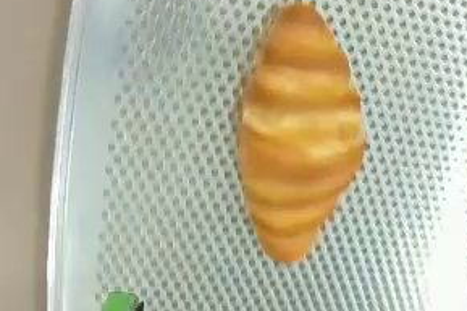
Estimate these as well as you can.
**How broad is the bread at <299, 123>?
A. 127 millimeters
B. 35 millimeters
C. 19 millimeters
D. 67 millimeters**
D.

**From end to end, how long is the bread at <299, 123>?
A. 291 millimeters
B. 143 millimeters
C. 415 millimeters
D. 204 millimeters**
B.

